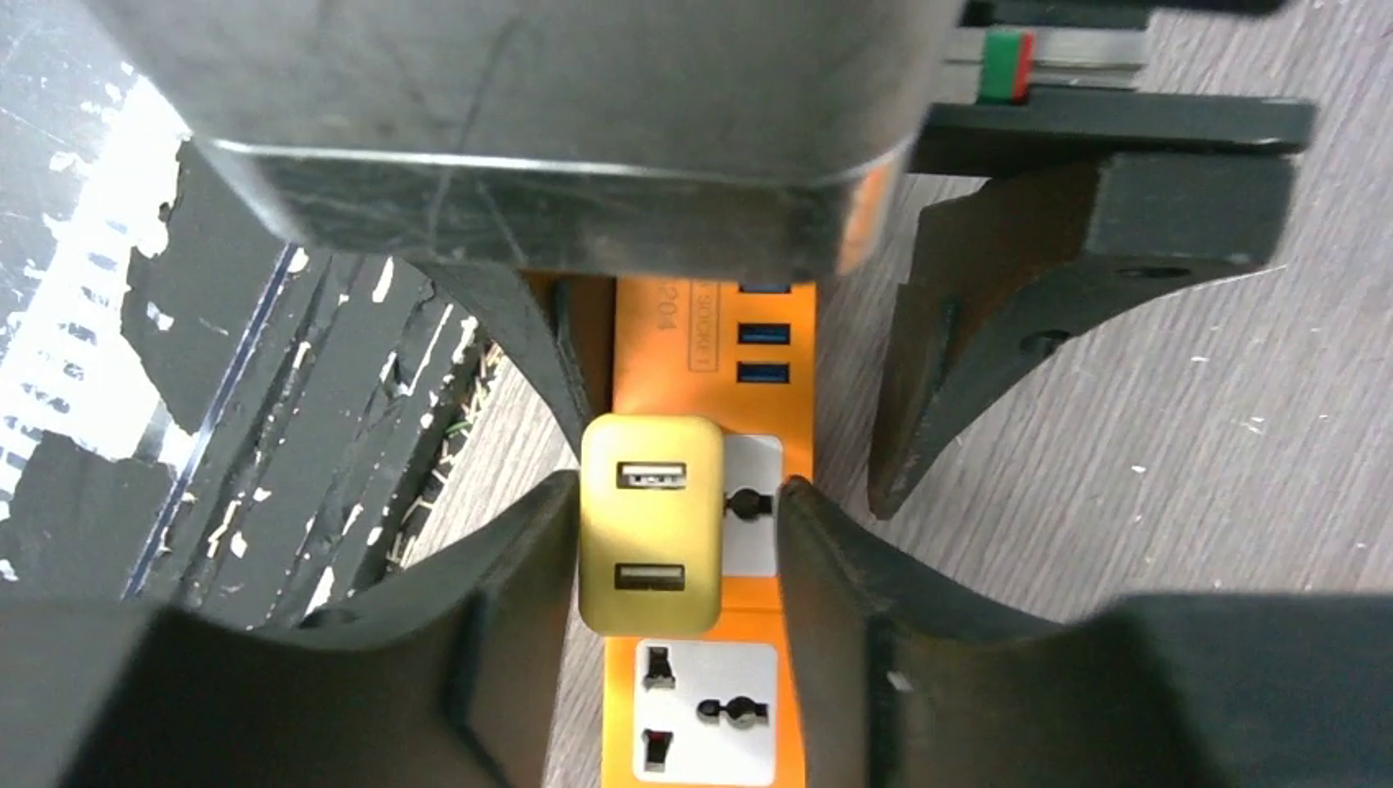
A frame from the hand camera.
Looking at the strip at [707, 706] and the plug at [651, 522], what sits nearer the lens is the plug.
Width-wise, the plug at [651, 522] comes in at 2.5 centimetres.
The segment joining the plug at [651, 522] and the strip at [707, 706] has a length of 6.6 centimetres.
